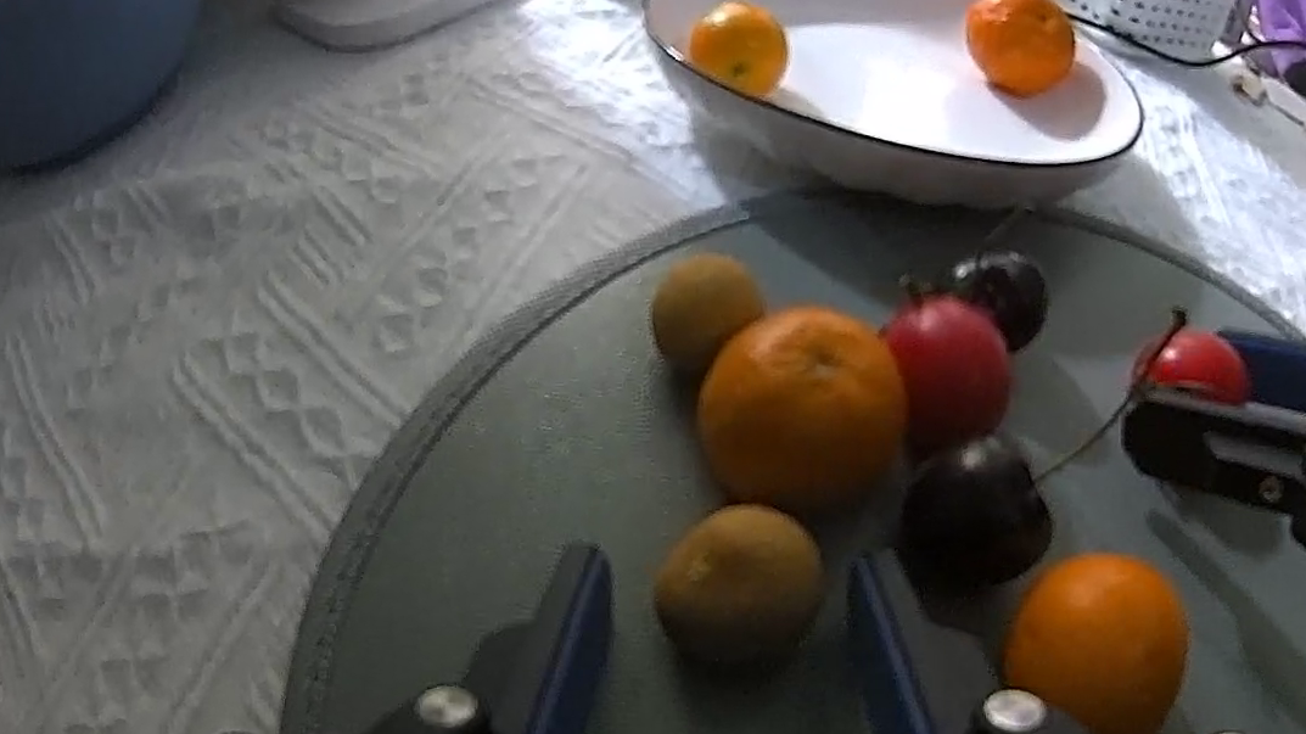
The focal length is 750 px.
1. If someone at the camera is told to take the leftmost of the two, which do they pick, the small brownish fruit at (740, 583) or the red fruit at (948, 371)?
the small brownish fruit
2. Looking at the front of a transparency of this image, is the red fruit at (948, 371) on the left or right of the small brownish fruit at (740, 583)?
right
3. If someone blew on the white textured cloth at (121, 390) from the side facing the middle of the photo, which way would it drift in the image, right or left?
left
